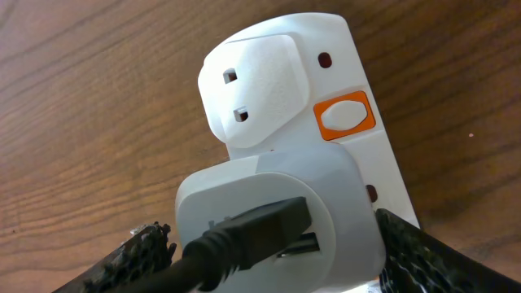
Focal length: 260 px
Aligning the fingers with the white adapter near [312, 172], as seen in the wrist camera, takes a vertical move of three centimetres up.
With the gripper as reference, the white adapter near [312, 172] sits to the right.
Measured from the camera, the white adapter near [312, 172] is eight centimetres away.
